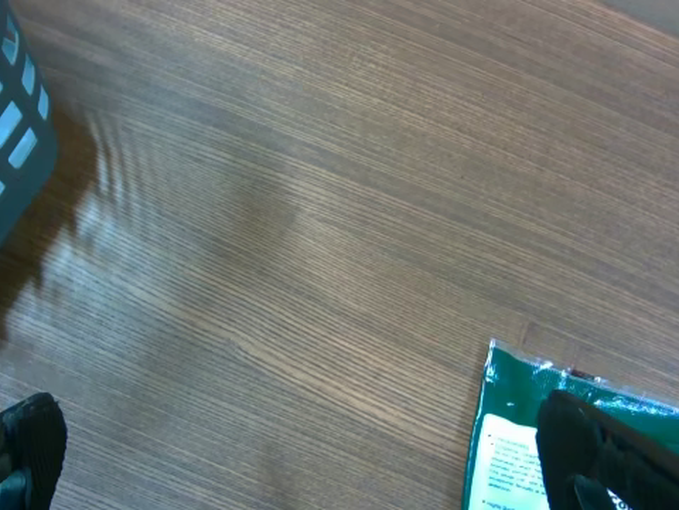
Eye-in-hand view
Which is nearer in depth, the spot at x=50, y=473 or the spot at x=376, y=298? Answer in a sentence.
Of the spot at x=376, y=298 and the spot at x=50, y=473, the one nearer the lens is the spot at x=50, y=473.
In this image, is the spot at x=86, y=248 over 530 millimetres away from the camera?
No.
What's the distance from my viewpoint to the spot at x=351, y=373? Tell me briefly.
The spot at x=351, y=373 is at a depth of 272 millimetres.
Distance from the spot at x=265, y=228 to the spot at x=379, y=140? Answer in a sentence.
distance from the spot at x=379, y=140 to the spot at x=265, y=228 is roughly 102 millimetres
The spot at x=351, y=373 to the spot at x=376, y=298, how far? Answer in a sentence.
Going straight from the spot at x=351, y=373 to the spot at x=376, y=298 covers 48 millimetres.
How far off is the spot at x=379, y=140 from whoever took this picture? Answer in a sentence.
The spot at x=379, y=140 lies at roughly 319 millimetres from the camera.
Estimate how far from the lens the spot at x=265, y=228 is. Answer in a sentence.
In camera coordinates, the spot at x=265, y=228 has a depth of 287 millimetres.
